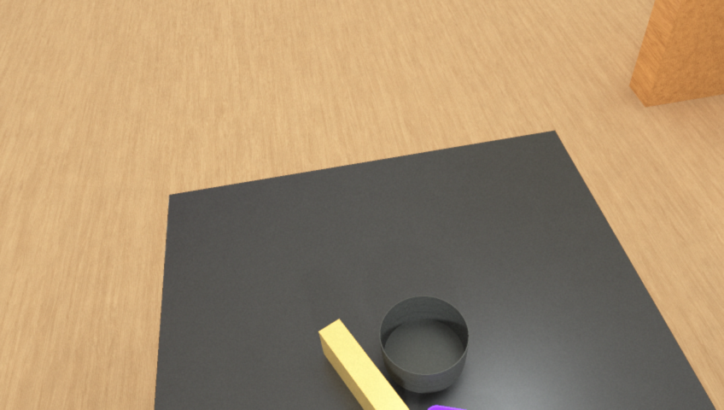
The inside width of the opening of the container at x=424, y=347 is 12.9 cm.
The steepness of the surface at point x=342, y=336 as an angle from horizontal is 0°.
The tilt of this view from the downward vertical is 42°.
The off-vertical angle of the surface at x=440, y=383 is 3°.
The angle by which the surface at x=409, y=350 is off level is 0°.
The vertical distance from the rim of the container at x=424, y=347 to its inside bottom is 6.1 cm.
